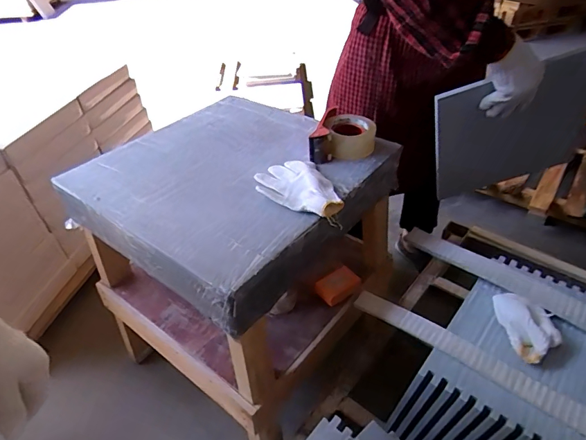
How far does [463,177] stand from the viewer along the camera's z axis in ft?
3.209

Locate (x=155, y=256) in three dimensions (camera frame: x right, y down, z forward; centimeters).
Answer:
(-21.7, 5.7, 65.7)

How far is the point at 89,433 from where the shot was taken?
3.304 feet

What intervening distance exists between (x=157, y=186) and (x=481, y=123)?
2.120 feet

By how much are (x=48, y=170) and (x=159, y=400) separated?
0.726m

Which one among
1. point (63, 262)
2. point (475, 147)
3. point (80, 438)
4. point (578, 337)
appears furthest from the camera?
point (63, 262)

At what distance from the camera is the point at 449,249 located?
803 mm

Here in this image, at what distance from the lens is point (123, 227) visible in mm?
704

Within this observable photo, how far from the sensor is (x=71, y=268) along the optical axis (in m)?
1.366

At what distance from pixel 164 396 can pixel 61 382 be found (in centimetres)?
27.2

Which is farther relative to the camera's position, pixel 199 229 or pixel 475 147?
pixel 475 147

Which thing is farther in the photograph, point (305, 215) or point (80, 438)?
point (80, 438)

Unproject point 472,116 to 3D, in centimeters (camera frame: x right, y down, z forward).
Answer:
(34.7, -20.0, 79.4)

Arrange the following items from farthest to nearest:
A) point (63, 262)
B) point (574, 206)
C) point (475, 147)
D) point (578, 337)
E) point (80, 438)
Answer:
point (574, 206) → point (63, 262) → point (80, 438) → point (475, 147) → point (578, 337)

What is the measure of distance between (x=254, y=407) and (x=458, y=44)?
0.718m

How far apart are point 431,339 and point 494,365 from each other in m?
0.096

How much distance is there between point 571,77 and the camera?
701 mm

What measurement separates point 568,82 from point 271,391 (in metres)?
0.772

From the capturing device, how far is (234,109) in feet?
3.356

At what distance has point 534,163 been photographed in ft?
2.986

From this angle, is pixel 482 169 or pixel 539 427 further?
pixel 482 169

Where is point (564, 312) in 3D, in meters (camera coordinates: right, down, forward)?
(0.457, 0.156, 0.690)

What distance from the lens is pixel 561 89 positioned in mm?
723
